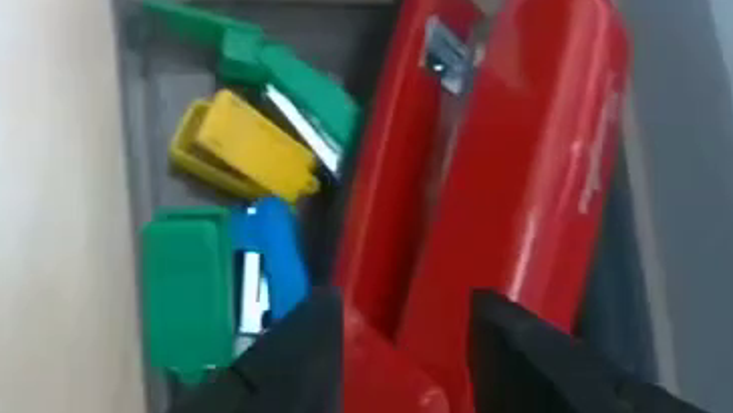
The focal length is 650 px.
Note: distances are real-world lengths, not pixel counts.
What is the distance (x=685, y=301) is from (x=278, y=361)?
0.408ft

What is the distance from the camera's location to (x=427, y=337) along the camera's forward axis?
146 millimetres

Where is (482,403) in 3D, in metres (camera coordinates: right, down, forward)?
(0.017, 0.028, 0.095)

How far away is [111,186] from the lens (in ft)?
0.59

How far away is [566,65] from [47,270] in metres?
0.14

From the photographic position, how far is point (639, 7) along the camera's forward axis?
0.566ft

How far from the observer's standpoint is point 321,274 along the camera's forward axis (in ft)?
0.55

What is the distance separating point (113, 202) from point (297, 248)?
5.4 cm

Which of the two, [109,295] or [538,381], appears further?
[109,295]

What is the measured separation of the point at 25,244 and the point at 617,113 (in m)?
0.15

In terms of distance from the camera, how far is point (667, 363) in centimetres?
16.6

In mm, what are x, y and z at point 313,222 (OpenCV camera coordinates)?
(-15, 4, 178)

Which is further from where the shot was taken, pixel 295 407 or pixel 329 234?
pixel 329 234

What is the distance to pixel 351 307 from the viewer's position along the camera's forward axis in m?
0.16

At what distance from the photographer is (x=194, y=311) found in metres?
0.13

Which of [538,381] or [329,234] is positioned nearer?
[538,381]

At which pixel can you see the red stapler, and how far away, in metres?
(508,156), 0.152 metres

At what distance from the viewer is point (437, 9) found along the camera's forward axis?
0.618 ft
